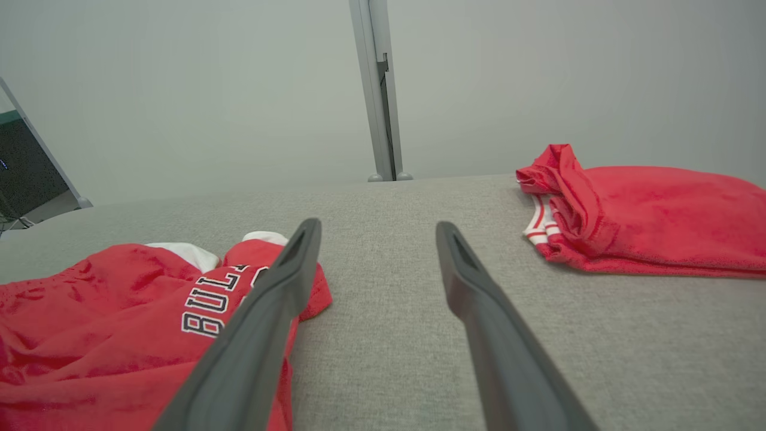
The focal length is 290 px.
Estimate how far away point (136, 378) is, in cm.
14.4
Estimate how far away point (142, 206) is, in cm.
46.9
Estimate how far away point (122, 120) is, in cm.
74.8
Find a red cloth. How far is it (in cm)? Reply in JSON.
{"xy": [634, 219], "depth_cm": 22.1}
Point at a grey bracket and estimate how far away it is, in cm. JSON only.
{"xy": [373, 35], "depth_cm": 57.7}
